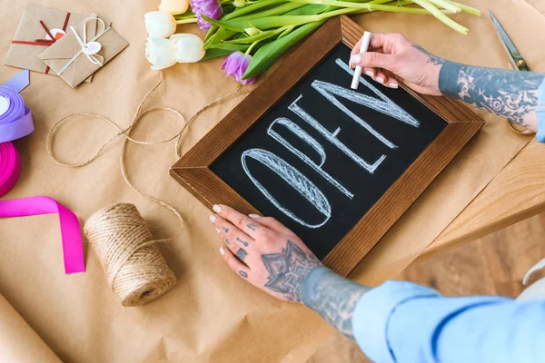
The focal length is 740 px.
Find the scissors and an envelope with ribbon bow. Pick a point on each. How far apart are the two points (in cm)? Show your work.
Scissors: pixel (513, 60), depth ≈ 107.0 cm
Envelope with ribbon bow: pixel (84, 50), depth ≈ 107.0 cm
Difference across the image ≈ 62.5 cm
Depth difference = 107.0 - 107.0 = 0.0 cm
Straight-line distance = √(difference across the image² + depth difference²) = √(62.5² + 0.0²) = 62.5 cm
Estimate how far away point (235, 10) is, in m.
1.08
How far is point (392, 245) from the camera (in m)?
1.00
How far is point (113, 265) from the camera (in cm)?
93.2
